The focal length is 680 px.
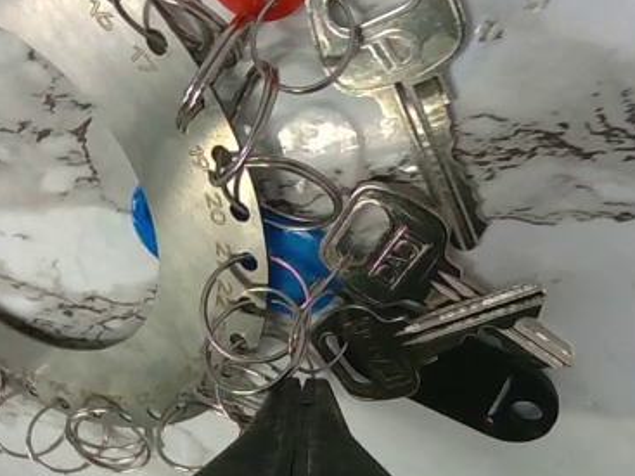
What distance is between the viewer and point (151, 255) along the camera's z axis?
0.159 meters

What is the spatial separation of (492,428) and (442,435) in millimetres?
17

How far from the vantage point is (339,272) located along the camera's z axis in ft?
0.450

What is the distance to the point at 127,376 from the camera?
182 millimetres

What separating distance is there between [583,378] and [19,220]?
0.447ft

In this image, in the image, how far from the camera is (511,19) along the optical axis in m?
0.106

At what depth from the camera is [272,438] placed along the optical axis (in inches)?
4.05

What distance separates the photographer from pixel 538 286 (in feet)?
0.410

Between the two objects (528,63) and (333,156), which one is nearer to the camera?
(528,63)

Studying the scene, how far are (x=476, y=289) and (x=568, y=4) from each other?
0.053 metres

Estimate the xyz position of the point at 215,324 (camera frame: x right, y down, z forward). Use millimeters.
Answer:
(-24, 20, 156)

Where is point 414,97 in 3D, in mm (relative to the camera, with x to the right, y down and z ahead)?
(16, -23, 116)

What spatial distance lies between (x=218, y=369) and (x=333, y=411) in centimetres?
5.5

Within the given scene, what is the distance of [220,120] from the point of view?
0.426 ft

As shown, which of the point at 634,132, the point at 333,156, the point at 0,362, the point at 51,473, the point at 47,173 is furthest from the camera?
the point at 51,473

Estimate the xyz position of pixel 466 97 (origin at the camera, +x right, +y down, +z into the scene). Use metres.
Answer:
(0.025, -0.023, 0.114)

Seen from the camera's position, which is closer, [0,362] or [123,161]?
[123,161]

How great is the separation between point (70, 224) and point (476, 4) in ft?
0.349

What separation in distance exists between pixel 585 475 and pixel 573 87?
3.36 inches

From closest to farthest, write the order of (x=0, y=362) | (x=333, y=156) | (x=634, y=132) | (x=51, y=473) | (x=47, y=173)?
(x=634, y=132) < (x=333, y=156) < (x=47, y=173) < (x=0, y=362) < (x=51, y=473)

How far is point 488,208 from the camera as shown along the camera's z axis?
0.122 metres

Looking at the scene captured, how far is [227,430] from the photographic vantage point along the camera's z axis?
180mm

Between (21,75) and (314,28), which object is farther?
(21,75)
